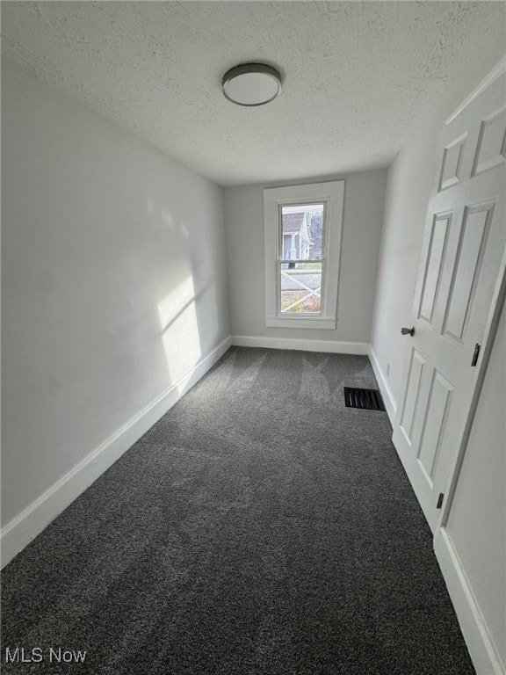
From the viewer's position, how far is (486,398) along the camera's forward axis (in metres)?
0.97

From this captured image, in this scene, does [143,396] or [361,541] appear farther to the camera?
[143,396]

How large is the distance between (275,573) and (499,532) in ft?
2.99

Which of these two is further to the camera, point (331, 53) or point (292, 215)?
point (292, 215)

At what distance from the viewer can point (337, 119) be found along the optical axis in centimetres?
178

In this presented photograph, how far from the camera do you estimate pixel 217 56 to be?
1.17 m

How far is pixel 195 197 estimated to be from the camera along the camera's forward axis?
109 inches

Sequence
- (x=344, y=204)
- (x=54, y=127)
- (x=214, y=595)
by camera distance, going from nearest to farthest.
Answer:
(x=214, y=595)
(x=54, y=127)
(x=344, y=204)

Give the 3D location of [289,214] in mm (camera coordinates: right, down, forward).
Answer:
(480, -1626, 3439)

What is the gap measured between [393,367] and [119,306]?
7.63 ft

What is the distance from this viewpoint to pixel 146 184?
205 centimetres

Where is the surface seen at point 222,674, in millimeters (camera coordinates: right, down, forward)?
(-107, 1190, 922)

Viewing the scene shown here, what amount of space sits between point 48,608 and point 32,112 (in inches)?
89.0

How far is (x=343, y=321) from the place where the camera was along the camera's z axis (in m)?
3.60

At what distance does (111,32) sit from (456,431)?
2.20 meters

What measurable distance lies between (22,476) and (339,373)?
2.84 m

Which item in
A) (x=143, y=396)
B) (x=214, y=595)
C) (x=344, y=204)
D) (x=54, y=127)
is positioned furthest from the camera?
(x=344, y=204)

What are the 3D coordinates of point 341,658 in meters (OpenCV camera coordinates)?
(0.32, 1.17, 0.95)

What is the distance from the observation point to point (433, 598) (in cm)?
110

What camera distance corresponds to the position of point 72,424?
5.21ft

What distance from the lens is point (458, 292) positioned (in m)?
1.22

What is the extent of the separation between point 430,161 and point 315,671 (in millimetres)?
2632

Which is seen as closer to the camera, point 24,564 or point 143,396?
point 24,564
